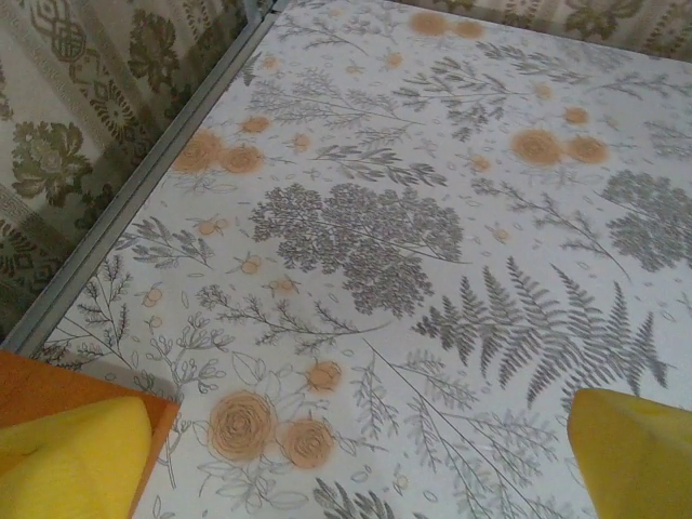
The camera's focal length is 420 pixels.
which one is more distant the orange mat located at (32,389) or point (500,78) The more distant is point (500,78).
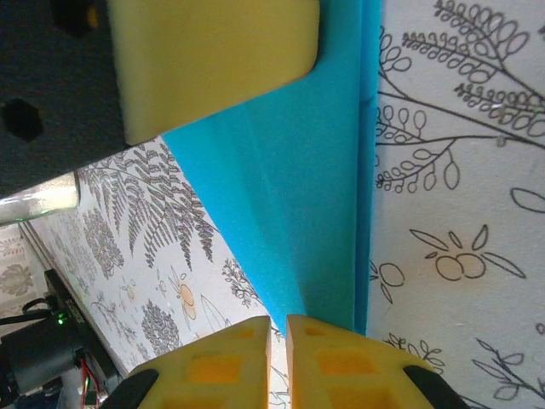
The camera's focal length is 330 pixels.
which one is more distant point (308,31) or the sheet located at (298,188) The more distant is the sheet located at (298,188).
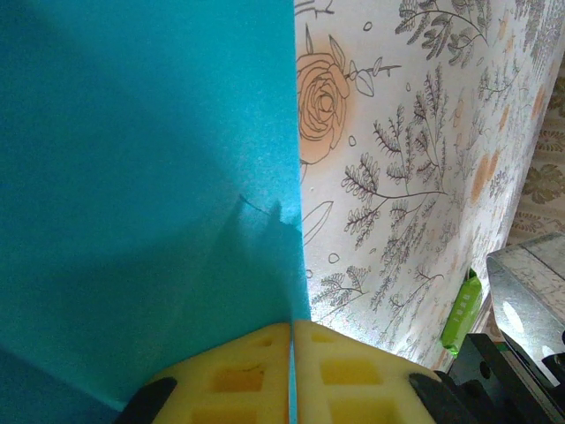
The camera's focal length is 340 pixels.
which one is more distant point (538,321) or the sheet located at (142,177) The more distant is point (538,321).
